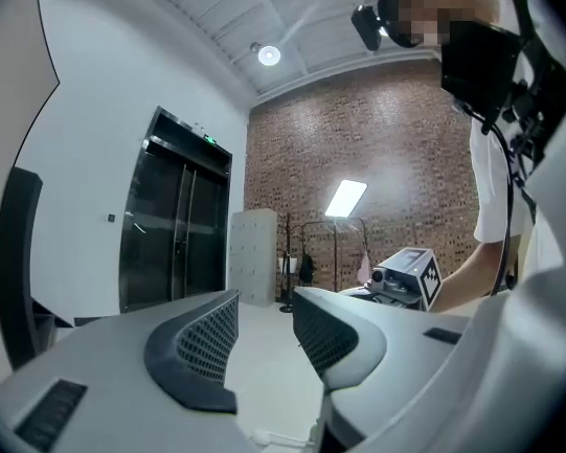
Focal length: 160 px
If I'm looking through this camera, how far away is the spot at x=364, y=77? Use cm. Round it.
271 centimetres.
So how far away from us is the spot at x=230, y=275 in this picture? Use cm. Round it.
305 centimetres.
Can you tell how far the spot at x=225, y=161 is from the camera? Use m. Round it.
3.27 metres.
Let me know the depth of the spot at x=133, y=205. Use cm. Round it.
156 centimetres.
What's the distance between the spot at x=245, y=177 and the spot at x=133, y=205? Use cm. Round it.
265 centimetres.
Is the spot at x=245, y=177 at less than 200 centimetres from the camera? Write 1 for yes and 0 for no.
0
